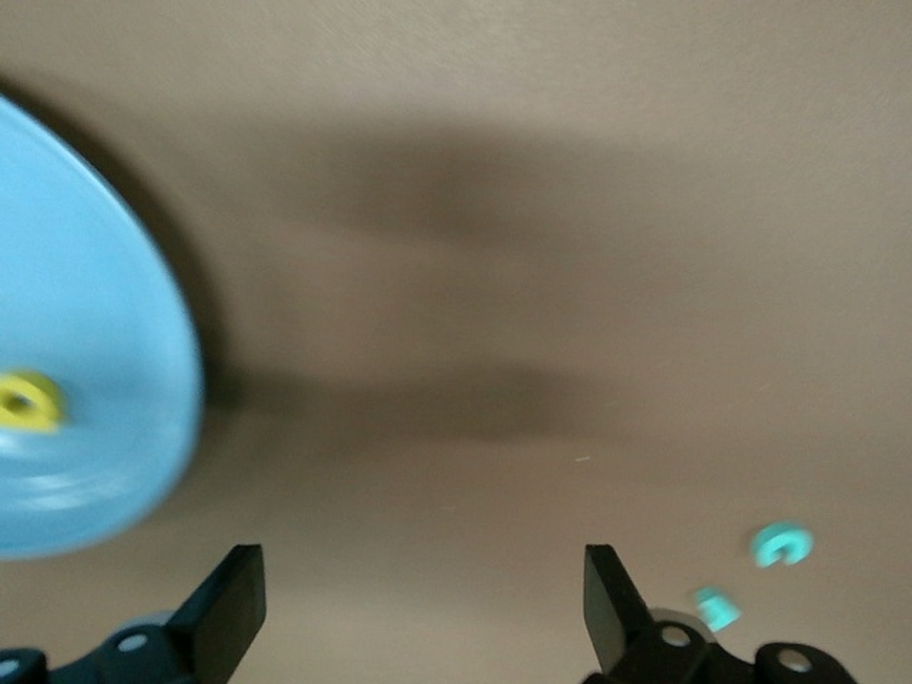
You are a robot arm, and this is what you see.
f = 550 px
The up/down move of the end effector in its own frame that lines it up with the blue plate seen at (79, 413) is 2.9 cm up.
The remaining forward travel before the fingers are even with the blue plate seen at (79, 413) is 6.6 cm.
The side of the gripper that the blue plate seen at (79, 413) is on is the left.
